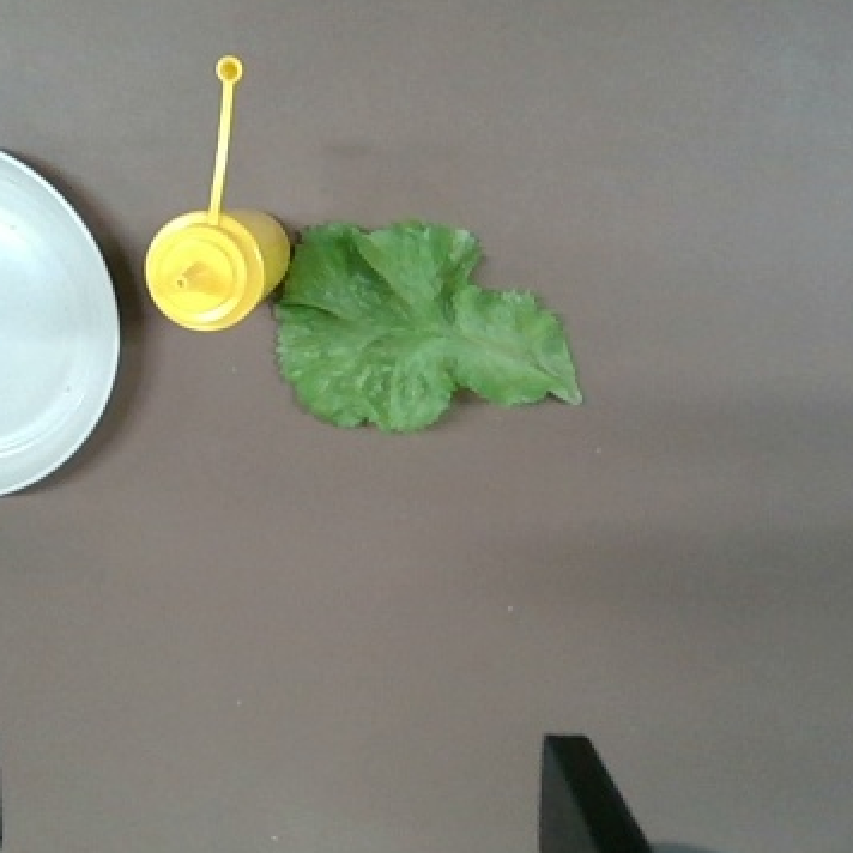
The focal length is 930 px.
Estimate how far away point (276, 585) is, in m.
0.55
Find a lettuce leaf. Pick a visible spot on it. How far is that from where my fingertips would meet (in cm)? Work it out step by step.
Where the fingertips would meet: at (278, 756), depth ~ 16.4 cm
Lettuce leaf: at (389, 329), depth ~ 49.8 cm
Forward = object depth - fingertip depth = 49.8 - 16.4 = 33.4 cm
Right of the fingertips ~ 3.8 cm
Down from the fingertips ~ -10.7 cm
Straight-line distance = sqrt(forward**2 + right**2 + down**2) = sqrt(33.4**2 + 3.8**2 + (-10.7)**2) = 35.3 cm
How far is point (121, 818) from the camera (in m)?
0.59
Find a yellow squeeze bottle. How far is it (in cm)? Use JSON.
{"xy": [214, 259], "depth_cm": 35.4}
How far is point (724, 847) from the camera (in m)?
0.57
